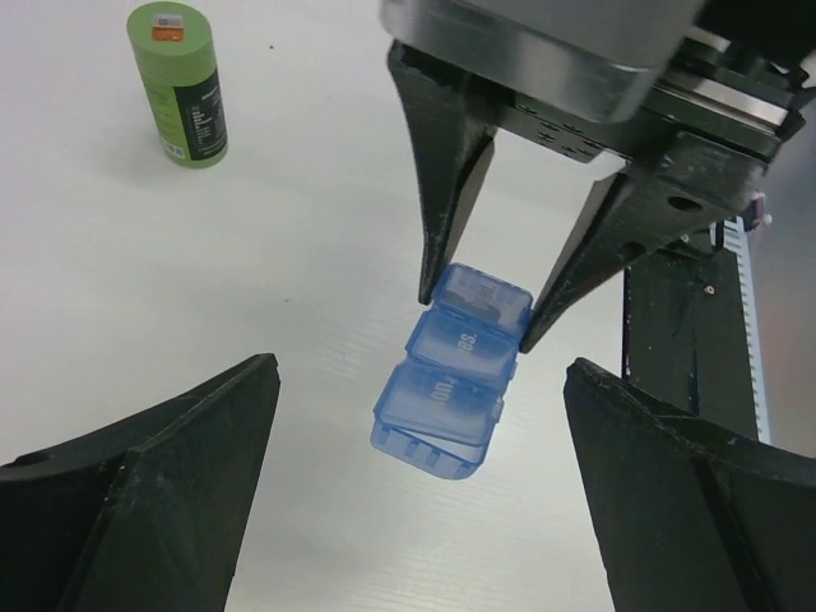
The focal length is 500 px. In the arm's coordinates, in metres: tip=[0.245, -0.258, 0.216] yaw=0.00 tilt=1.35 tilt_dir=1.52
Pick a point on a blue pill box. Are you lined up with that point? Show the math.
Blue pill box: pixel (449, 341)
Going straight down, the gripper lands at: (406, 392)
Offset right in the picture ≈ 0.016 m
Offset up in the picture ≈ 0.022 m
Picture right, in the arm's axes = (cos(yaw), sin(yaw)) = (cos(0.00), sin(0.00)) = (1.000, 0.000)
Picture up, in the arm's axes = (-sin(yaw), cos(yaw)) = (0.000, 1.000)
Move = offset right × picture right + offset up × picture up = 0.016 × (1.000, 0.000) + 0.022 × (0.000, 1.000) = (0.016, 0.022) m
Target = tip + move = (0.245, -0.258) + (0.016, 0.022) = (0.261, -0.236) m
Distance to move = √(0.016² + 0.022²) = 0.027 m
Lined up (within 0.02 m)? 0.027 ≥ 0.02, so no
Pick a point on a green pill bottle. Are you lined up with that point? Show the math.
Green pill bottle: pixel (168, 32)
Going straight down, the gripper lands at: (406, 392)
Offset right in the picture ≈ -0.145 m
Offset up in the picture ≈ 0.244 m
Picture right, in the arm's axes = (cos(yaw), sin(yaw)) = (cos(0.00), sin(0.00)) = (1.000, 0.000)
Picture up, in the arm's axes = (-sin(yaw), cos(yaw)) = (0.000, 1.000)
Move = offset right × picture right + offset up × picture up = -0.145 × (1.000, 0.000) + 0.244 × (0.000, 1.000) = (-0.145, 0.244) m
Target = tip + move = (0.245, -0.258) + (-0.145, 0.244) = (0.100, -0.014) m
Distance to move = √((-0.145)² + 0.244²) = 0.284 m
Lined up (within 0.02 m)? 0.284 ≥ 0.02, so no
